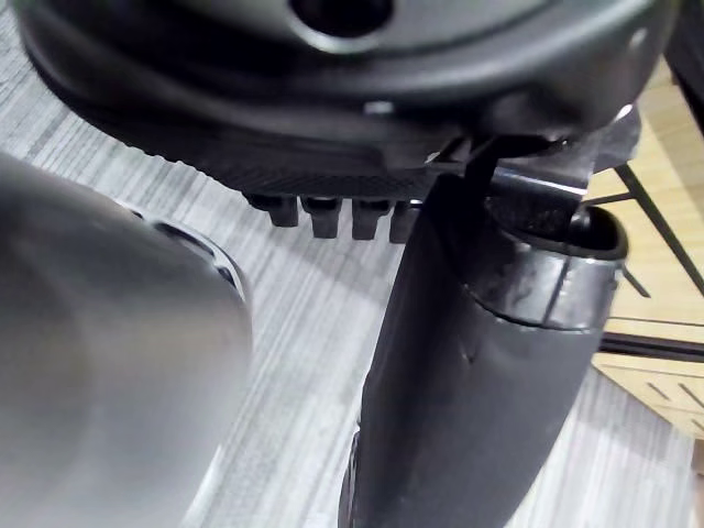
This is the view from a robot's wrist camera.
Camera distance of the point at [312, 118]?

About 4.7 cm from the camera.

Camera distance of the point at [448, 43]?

About 3.8 cm from the camera.

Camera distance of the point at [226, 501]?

About 61.2 cm from the camera.

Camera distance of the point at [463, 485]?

About 6.2 cm from the camera.

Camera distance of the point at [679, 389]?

About 96.4 cm from the camera.

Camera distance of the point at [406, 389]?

About 6.2 cm from the camera.

